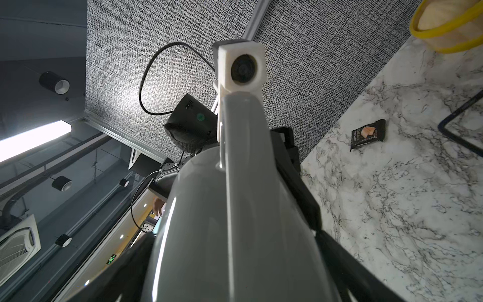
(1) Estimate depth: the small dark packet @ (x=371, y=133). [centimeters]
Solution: 40.8
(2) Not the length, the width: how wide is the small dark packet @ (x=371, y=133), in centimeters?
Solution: 4.7
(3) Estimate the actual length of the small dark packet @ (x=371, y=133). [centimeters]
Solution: 8.5
